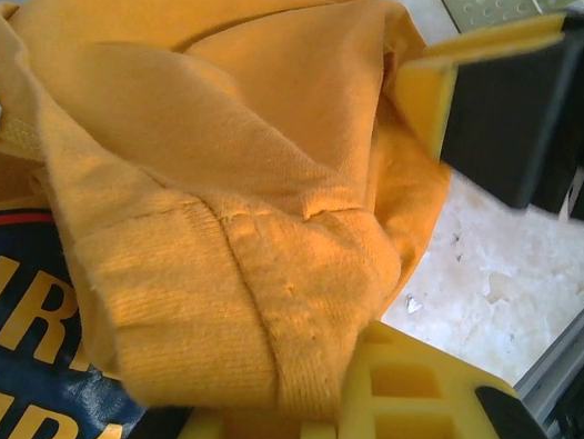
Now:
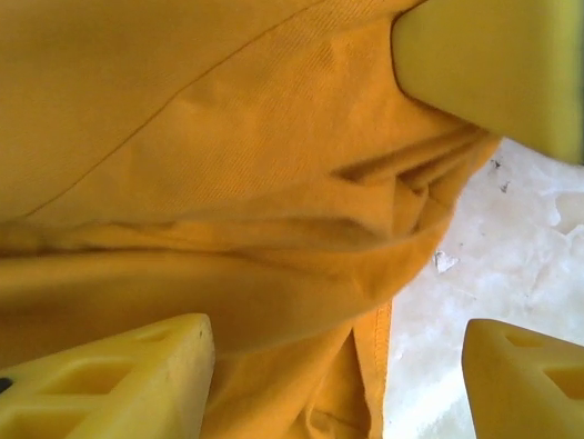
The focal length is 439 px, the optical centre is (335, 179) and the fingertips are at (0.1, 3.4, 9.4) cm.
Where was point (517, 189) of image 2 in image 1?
[467, 261]
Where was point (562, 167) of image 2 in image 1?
[496, 251]
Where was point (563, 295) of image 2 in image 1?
[483, 350]
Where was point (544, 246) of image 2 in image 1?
[477, 309]
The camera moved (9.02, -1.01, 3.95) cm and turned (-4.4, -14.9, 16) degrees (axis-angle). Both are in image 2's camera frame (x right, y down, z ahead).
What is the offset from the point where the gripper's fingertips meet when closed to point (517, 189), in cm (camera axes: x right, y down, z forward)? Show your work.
Match in image 1: (467, 261)
Lens distortion: small
Corrected for the turn = (467, 261) rotated by (4.4, 14.9, -16) degrees = (618, 174)
Disparity in x = 618 − 517 = 101 px
Pixels from centre = 618 − 335 = 283 px
Depth = (focal length × move right − pixels from centre × move ahead) ÷ disparity = (439 × 9.02 − 283 × 3.95) ÷ 101 = (3959.78 − 1117.85) ÷ 101 = 2841.93 ÷ 101 = 28.1 cm
Right of the camera ≈ 11.8 cm
Down from the camera ≈ 0.7 cm
Offset = (right, down, depth) − fingertips = (11.8, 0.7, 28.1) − (0.1, 3.4, 9.4) = (11.7, -2.7, 18.7) cm
Between the fingers? no
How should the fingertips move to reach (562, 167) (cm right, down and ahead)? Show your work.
Match in image 1: (496, 251)
Lens distortion: small
Corrected for the turn = (496, 251) rotated by (4.4, 14.9, -16) degrees = (652, 154)
Disparity in x = 652 − 562 = 90 px
Pixels from centre = 652 − 335 = 317 px
Depth = (focal length × move right − pixels from centre × move ahead) ÷ disparity = (439 × 9.02 − 317 × 3.95) ÷ 90 = (3959.78 − 1252.15) ÷ 90 = 2707.63 ÷ 90 = 30.1 cm
Right of the camera = (x − centre x) × depth ÷ focal length = (562 − 335) × 30.1 ÷ 439 = 15.6 cm
Down from the camera = (y − centre y) × depth ÷ focal length = (167 − 179) × 30.1 ÷ 439 = -0.8 cm
Offset = (right, down, depth) − fingertips = (15.6, -0.8, 30.1) − (0.1, 3.4, 9.4) = (15.5, -4.2, 20.7) cm
Between the fingers? no
